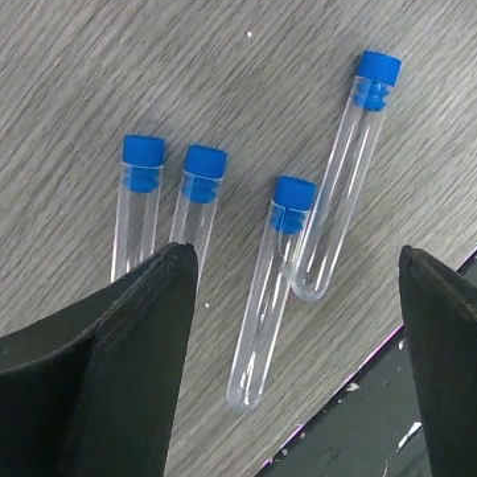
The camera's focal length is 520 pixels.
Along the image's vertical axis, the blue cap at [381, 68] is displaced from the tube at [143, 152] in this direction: up.
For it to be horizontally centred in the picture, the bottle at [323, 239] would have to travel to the left.
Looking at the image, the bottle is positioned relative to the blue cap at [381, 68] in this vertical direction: down.
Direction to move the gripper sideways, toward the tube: left.
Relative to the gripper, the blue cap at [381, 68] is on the right.
